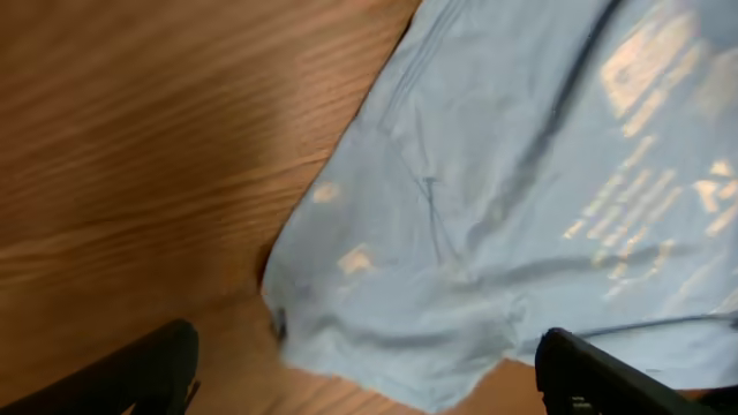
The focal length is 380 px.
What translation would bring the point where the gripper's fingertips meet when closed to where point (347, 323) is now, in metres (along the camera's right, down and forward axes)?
(-0.016, 0.053, 0.188)

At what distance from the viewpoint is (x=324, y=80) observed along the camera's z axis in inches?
9.55

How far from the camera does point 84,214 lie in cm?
22.3

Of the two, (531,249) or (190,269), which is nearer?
(190,269)

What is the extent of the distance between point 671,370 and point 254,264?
440 mm

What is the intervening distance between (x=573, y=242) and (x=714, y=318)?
0.22 meters

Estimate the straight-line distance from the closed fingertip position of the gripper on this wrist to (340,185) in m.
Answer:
0.17

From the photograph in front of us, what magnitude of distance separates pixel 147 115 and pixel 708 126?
1.486ft

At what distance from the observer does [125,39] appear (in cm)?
21.0

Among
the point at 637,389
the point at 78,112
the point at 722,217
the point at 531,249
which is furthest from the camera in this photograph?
the point at 722,217

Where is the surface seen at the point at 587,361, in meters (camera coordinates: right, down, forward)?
(0.044, 0.031, 0.075)

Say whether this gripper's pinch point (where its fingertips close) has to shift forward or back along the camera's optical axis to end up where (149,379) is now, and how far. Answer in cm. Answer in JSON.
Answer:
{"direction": "back", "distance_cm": 2.0}

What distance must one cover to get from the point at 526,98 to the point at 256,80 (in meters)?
0.20

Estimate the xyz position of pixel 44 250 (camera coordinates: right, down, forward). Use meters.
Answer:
(-0.195, 0.025, 0.222)

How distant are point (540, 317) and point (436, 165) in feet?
0.57

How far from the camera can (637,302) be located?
358mm

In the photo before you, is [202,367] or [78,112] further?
[202,367]

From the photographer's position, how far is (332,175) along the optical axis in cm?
25.7

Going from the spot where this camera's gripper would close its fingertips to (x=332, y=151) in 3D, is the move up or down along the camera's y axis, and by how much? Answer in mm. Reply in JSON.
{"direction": "up", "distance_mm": 72}

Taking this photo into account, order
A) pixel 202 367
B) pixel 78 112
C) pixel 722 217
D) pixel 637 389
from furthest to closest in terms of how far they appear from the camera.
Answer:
pixel 722 217, pixel 202 367, pixel 78 112, pixel 637 389

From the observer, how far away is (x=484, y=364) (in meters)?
0.33

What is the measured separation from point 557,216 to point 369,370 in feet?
0.66

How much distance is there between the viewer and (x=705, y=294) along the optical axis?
1.248 ft

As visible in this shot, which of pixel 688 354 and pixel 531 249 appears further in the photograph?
pixel 688 354

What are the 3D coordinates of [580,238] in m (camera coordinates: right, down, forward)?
(0.183, 0.025, 0.324)

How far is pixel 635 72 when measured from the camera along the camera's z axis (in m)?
0.30

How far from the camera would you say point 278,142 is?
243mm
